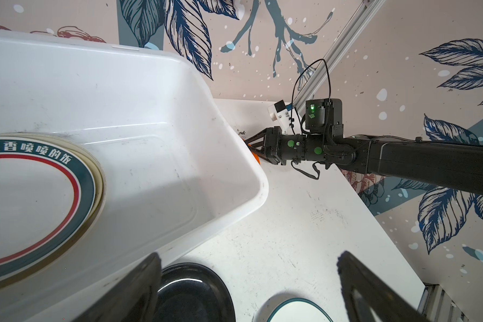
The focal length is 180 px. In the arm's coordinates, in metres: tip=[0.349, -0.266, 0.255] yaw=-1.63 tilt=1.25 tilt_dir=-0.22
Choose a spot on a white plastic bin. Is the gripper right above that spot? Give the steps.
White plastic bin: pixel (123, 99)
Going straight down, the gripper lands at: (174, 309)
Error right in the image ≈ -0.174 m
Error up in the image ≈ 0.279 m
Image right, in the arm's axes = (cos(yaw), sin(yaw)) = (cos(-1.63), sin(-1.63)) = (-0.059, -0.998)
Image up, in the arm's axes = (-sin(yaw), cos(yaw)) = (0.998, -0.059)
Move = error right × image right + error up × image up = -0.174 × (-0.059, -0.998) + 0.279 × (0.998, -0.059) = (0.289, 0.157) m
Target = tip + move = (0.349, -0.266) + (0.289, 0.157) = (0.638, -0.109) m
Distance to move = √(0.289² + 0.157²) = 0.329 m
Lined up (within 0.02 m)? 0.329 ≥ 0.02, so no
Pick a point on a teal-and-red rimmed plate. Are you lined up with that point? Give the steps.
Teal-and-red rimmed plate: pixel (43, 180)
Going straight down, the gripper lands at: (174, 309)
Error right in the image ≈ -0.218 m
Error up in the image ≈ 0.131 m
Image right, in the arm's axes = (cos(yaw), sin(yaw)) = (cos(-1.63), sin(-1.63)) = (-0.059, -0.998)
Image up, in the arm's axes = (-sin(yaw), cos(yaw)) = (0.998, -0.059)
Move = error right × image right + error up × image up = -0.218 × (-0.059, -0.998) + 0.131 × (0.998, -0.059) = (0.144, 0.210) m
Target = tip + move = (0.349, -0.266) + (0.144, 0.210) = (0.493, -0.056) m
Distance to move = √(0.144² + 0.210²) = 0.255 m
Lined up (within 0.02 m)? 0.255 ≥ 0.02, so no
